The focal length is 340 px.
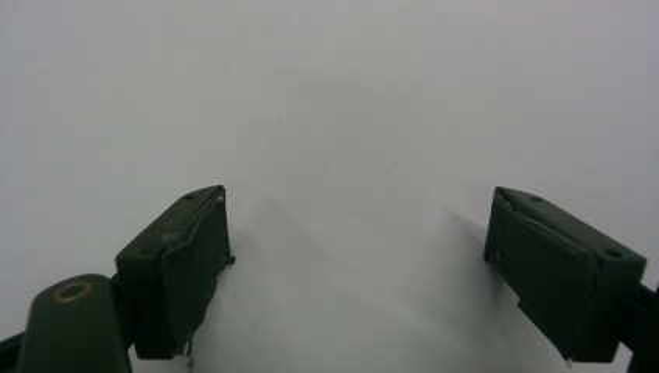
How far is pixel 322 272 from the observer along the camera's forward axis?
0.338ft

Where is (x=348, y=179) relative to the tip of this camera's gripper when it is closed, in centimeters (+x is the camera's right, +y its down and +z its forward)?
(-0.2, -0.9, 0.6)

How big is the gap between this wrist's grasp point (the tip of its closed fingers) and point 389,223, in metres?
0.012

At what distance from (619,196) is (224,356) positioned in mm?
140

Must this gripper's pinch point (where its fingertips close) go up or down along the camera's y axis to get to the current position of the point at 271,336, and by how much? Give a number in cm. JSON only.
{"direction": "down", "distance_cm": 3.6}

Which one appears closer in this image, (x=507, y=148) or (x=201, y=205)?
(x=201, y=205)

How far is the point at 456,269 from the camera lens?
0.104m

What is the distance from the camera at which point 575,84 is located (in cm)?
14.2

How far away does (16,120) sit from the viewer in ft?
0.425

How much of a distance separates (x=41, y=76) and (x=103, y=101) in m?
0.033

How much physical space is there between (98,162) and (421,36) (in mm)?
144

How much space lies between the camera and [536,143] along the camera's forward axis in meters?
0.128

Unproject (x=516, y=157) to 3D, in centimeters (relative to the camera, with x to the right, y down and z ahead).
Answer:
(7.0, -1.1, 12.4)

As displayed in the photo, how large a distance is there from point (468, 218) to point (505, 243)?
0.103ft

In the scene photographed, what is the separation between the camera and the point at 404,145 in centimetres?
12.6

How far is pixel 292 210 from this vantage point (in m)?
0.113

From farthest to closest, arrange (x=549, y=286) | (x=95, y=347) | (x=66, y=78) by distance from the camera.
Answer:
1. (x=66, y=78)
2. (x=549, y=286)
3. (x=95, y=347)

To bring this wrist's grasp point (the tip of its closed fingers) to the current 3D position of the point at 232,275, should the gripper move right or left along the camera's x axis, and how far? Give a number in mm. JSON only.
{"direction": "left", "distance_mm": 38}

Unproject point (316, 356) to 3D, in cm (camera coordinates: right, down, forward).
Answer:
(-0.3, 4.7, 9.2)

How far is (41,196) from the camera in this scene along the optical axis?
0.115m

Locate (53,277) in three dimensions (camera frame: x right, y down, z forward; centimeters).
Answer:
(-8.4, 2.8, 10.2)

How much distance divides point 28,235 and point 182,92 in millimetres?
72

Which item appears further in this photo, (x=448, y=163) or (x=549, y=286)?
(x=448, y=163)

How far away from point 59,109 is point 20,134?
0.052 ft

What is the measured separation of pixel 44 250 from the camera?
106 millimetres

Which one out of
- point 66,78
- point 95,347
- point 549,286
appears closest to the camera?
point 95,347

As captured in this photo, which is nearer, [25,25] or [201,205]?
[201,205]
